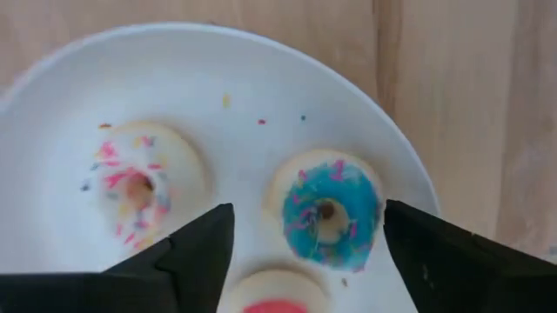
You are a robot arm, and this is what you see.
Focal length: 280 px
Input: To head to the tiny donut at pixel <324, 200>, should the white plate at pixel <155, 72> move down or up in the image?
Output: down
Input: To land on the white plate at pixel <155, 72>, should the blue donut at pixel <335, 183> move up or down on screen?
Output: up
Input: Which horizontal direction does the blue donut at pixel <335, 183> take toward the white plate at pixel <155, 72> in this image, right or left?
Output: left
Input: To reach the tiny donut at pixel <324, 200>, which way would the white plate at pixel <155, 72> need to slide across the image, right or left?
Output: right
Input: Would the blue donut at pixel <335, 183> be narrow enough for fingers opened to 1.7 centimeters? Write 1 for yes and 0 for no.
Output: 0
